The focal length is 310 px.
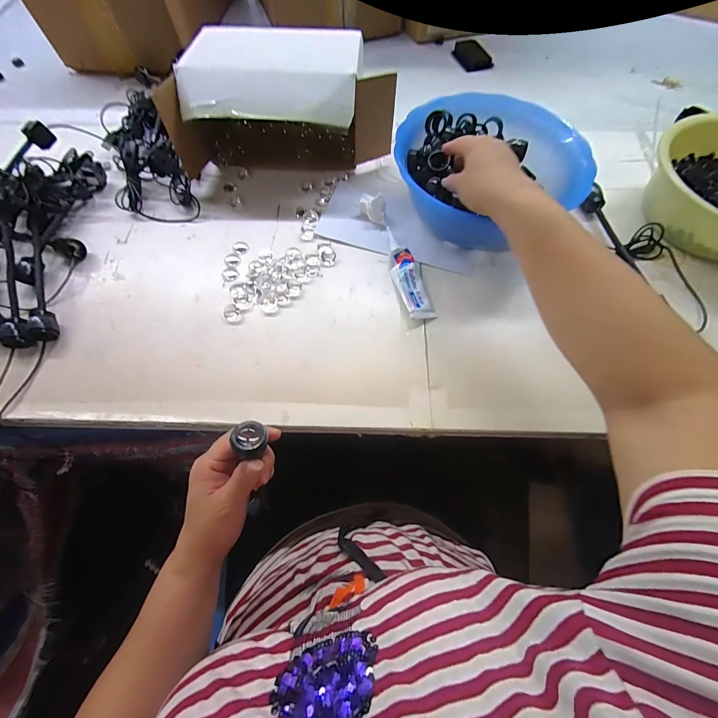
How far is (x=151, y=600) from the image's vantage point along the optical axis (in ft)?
0.864

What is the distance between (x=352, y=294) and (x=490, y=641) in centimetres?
35.8

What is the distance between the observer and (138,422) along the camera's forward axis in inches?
13.88

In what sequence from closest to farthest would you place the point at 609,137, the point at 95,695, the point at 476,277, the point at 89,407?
1. the point at 95,695
2. the point at 89,407
3. the point at 476,277
4. the point at 609,137

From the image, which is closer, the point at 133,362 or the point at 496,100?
the point at 133,362

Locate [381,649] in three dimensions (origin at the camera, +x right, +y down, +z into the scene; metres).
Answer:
(0.016, 0.200, 0.215)

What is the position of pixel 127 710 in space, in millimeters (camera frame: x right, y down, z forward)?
(-174, 264, 234)

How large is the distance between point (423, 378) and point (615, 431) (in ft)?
0.590

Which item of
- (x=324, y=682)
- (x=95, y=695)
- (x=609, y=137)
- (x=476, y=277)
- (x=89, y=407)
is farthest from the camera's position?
(x=609, y=137)

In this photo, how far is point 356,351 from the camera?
38.5 centimetres

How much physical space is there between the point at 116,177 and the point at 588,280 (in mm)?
703

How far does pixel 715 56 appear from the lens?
66.0cm

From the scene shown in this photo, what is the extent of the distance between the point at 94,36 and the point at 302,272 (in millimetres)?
689

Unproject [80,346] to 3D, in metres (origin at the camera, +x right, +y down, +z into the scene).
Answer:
(-0.347, -0.015, 0.388)

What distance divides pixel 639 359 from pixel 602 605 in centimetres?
16.2

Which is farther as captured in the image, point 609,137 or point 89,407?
point 609,137

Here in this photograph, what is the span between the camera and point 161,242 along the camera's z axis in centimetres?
46.0

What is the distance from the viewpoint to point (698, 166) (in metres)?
0.471

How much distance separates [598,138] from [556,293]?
18.27 inches

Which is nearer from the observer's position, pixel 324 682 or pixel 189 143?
pixel 324 682

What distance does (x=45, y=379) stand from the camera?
37.1 cm

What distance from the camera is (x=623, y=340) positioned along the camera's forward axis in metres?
0.236

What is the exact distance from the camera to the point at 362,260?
442 mm
